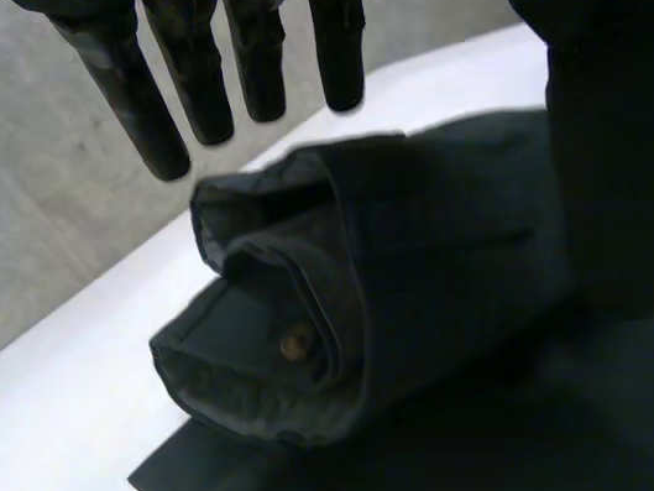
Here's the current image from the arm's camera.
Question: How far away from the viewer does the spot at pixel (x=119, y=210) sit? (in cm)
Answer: 70.0 cm

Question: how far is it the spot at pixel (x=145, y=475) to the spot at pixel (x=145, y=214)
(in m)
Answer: 0.516 m

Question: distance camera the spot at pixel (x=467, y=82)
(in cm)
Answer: 60.3 cm

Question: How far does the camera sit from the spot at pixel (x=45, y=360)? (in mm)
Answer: 510 mm

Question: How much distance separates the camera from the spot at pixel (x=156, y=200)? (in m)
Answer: 0.731 m

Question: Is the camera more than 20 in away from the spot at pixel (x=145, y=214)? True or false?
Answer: True

